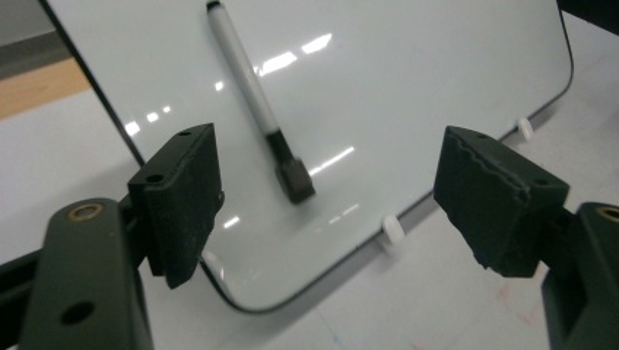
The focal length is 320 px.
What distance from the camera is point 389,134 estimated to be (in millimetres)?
224

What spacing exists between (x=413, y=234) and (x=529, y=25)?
0.225 metres

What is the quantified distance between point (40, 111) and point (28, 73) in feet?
0.289

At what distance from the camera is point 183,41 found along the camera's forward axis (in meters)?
0.167

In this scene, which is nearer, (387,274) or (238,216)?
(238,216)

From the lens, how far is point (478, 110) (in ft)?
0.865

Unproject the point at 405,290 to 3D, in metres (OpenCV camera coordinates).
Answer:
(0.070, 0.084, 0.230)

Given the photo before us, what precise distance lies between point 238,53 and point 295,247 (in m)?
0.118

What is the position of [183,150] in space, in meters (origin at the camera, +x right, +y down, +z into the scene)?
(-0.035, -0.007, 0.089)

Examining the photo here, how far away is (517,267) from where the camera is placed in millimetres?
81

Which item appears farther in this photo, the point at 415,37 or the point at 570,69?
the point at 570,69

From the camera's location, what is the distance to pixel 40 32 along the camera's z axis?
1040 millimetres

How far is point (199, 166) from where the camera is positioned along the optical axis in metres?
0.091

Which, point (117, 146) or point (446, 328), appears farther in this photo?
point (117, 146)

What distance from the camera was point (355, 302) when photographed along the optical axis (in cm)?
22.4

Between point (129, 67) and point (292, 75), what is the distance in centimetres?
8.8

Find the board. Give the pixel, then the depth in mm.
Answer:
(409, 88), 232 mm

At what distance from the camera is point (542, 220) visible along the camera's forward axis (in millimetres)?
76
